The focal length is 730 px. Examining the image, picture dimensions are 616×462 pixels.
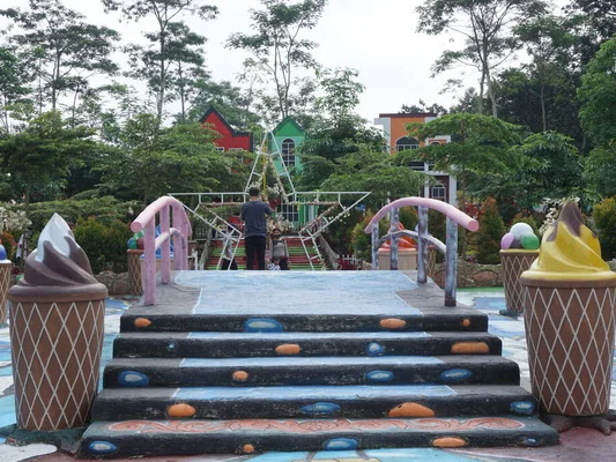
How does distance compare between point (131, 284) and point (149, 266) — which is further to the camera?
point (131, 284)

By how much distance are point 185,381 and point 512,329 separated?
585 centimetres

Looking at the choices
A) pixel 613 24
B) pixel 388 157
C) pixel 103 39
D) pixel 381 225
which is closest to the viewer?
pixel 381 225

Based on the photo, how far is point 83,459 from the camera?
4.23m

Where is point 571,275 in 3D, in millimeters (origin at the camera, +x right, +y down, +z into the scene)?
(1720, 290, 4790)

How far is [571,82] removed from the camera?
38448 mm

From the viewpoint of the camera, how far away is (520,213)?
2377cm

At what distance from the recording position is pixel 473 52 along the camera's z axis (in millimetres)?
38757

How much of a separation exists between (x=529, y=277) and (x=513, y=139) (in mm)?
15690

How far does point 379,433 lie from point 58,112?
48.4 ft

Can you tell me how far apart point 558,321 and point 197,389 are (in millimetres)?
2399

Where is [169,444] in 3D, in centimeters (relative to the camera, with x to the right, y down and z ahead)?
(-80, 124, 426)

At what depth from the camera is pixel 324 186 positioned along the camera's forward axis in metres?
23.5

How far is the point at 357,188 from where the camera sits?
22.1 meters

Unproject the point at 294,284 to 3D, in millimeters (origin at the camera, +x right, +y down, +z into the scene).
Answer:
(-135, 524, 7156)

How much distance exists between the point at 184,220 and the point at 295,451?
4448 mm

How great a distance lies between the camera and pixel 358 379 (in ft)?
16.2

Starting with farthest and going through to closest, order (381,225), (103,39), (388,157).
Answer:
(103,39)
(388,157)
(381,225)

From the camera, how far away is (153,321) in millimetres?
5378

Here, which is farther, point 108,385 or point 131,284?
point 131,284

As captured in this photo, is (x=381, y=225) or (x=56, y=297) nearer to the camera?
(x=56, y=297)

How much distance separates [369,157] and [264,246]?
1494 centimetres

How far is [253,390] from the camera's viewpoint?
189 inches
